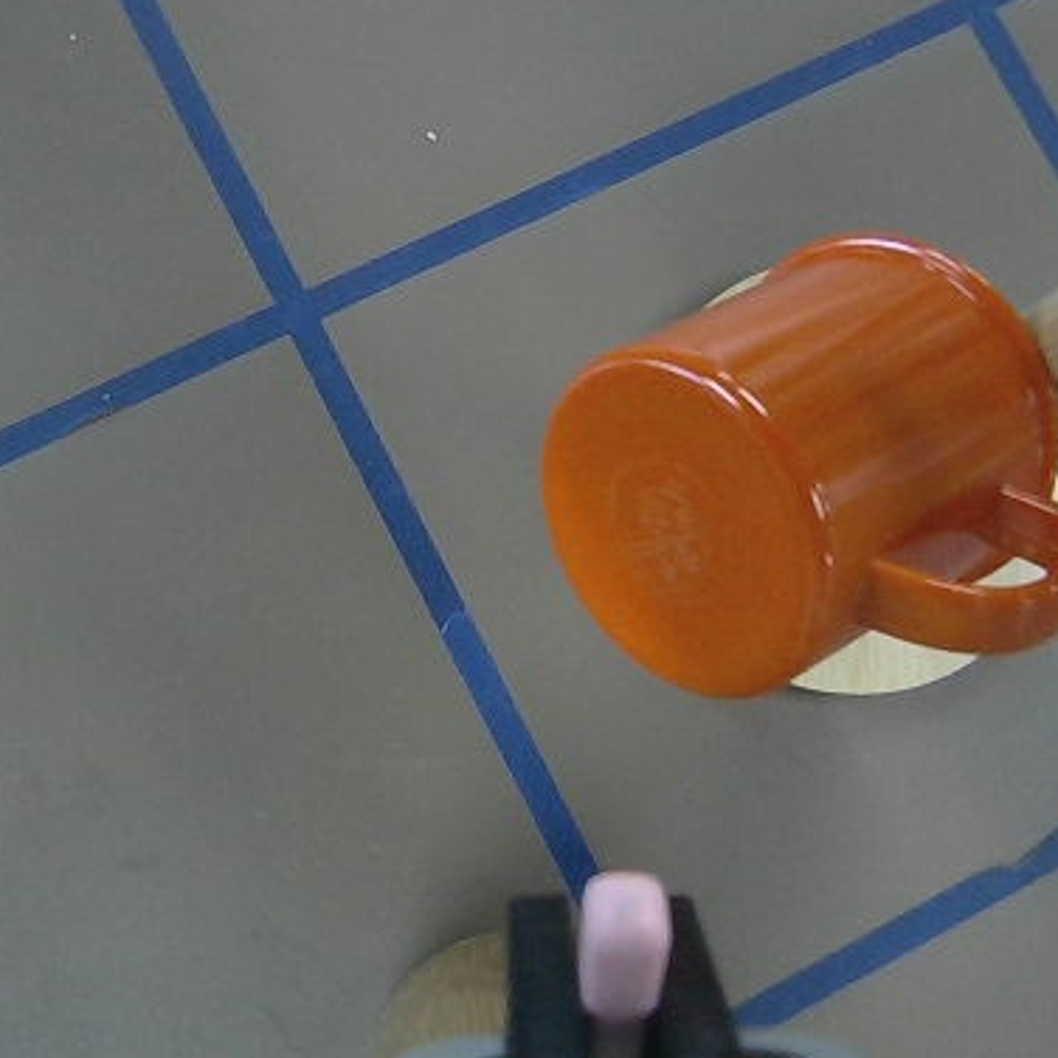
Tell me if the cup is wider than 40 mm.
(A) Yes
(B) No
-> A
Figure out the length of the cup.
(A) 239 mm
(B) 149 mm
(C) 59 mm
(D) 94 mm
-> D
